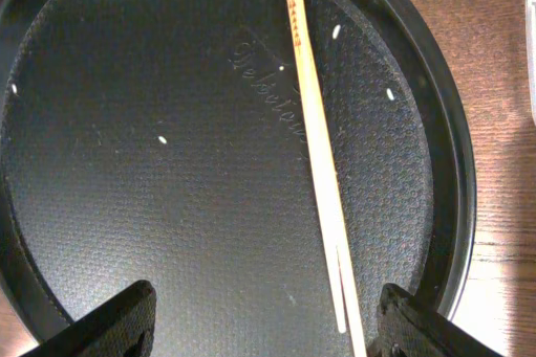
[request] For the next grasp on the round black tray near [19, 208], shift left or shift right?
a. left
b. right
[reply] a
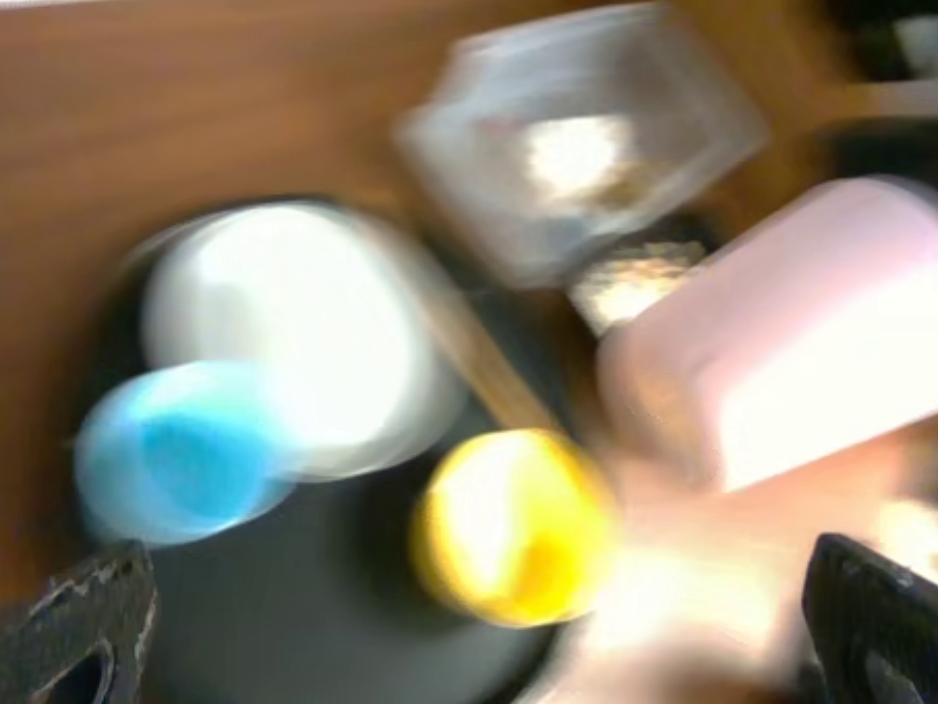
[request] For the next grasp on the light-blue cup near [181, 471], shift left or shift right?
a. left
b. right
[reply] a
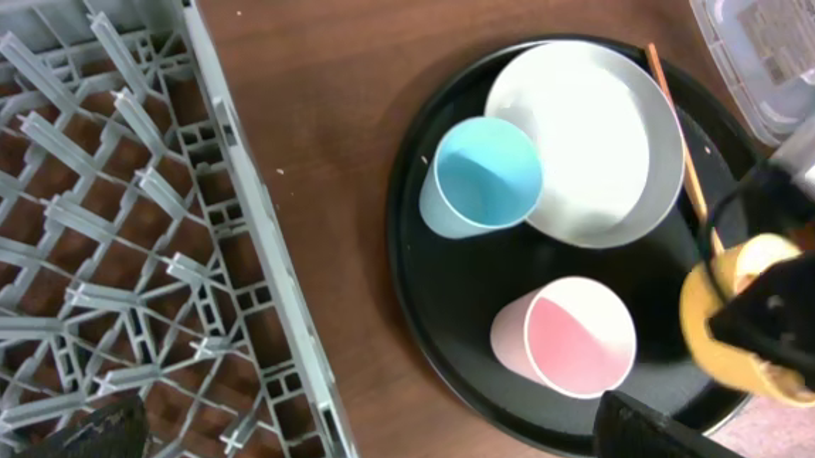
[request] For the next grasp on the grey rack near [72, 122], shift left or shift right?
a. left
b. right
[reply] a
